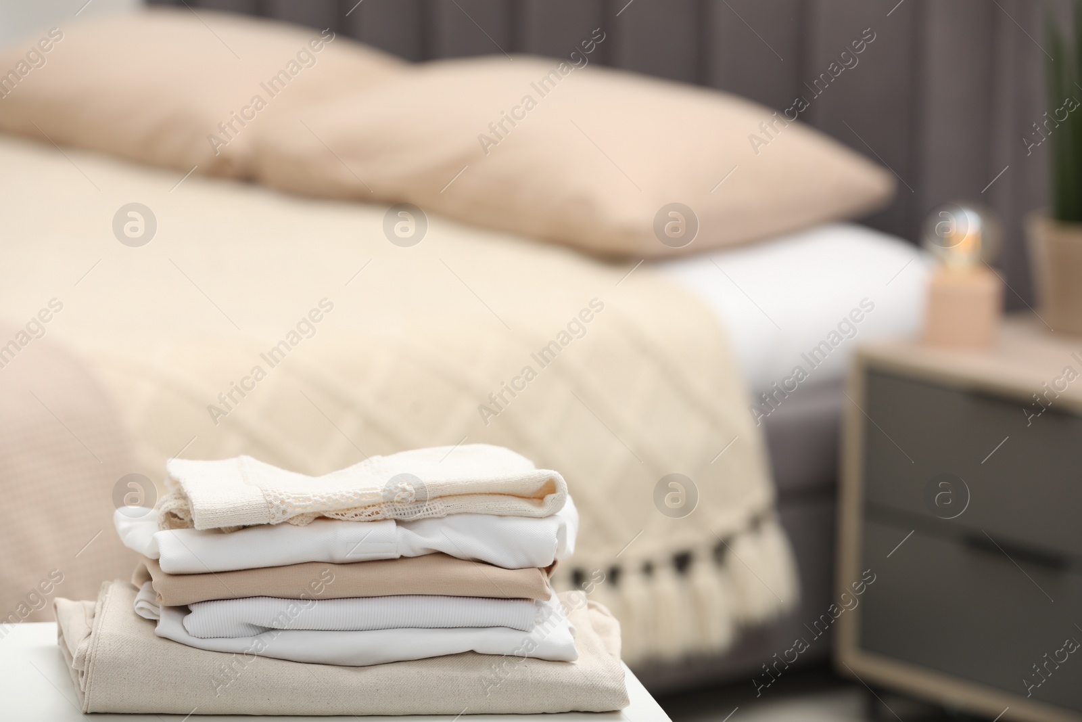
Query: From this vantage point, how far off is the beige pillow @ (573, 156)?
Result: 2.05 m
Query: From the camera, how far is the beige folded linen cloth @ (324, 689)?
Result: 0.99 m
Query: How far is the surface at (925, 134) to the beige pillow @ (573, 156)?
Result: 0.55 m
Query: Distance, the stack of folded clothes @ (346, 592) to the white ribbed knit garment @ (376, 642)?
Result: 0.03 m
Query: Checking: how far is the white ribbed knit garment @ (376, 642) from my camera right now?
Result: 1.01 m
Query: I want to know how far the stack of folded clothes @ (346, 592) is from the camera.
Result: 1.01 m
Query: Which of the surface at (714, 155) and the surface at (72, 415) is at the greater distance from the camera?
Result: the surface at (714, 155)
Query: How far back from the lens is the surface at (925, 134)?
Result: 2.35 m
